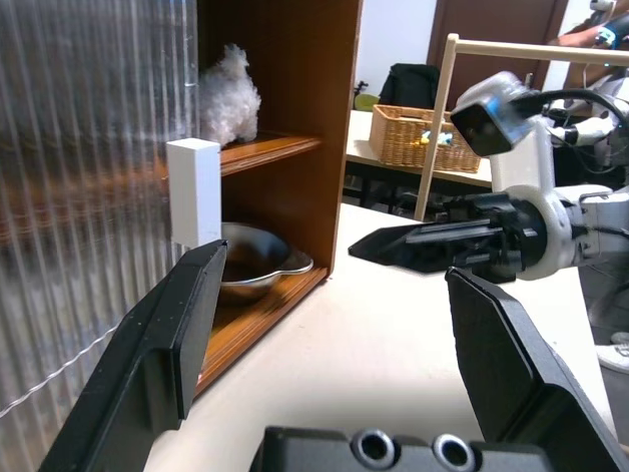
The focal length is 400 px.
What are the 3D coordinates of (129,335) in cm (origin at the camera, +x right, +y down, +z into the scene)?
(-3.4, 1.8, 7.1)

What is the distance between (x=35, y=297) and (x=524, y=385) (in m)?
0.19

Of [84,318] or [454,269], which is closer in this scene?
[454,269]

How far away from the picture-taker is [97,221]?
0.19 metres

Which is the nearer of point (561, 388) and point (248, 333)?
point (561, 388)

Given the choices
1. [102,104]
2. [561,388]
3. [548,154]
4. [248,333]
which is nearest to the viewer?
[561,388]

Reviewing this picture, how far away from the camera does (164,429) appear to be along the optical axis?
0.08m

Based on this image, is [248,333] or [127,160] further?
[248,333]

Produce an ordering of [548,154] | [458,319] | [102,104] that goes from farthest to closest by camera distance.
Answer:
[548,154] → [102,104] → [458,319]

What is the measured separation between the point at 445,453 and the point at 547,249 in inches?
9.05

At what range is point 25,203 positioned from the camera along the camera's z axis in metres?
0.16

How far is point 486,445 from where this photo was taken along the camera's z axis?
62 millimetres

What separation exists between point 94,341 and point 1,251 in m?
0.07

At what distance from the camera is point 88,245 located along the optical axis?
7.45 inches

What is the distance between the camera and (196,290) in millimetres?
81

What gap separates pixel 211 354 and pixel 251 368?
42mm

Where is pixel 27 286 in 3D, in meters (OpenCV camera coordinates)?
(-0.124, 0.022, 0.167)

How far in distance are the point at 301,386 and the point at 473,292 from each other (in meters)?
0.27

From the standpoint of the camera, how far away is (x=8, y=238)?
156mm

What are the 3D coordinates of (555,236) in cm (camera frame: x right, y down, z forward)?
(15.2, 0.0, 24.7)

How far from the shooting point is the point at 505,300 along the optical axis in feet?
0.29

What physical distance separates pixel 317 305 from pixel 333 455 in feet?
1.27

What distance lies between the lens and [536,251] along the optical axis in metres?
0.25
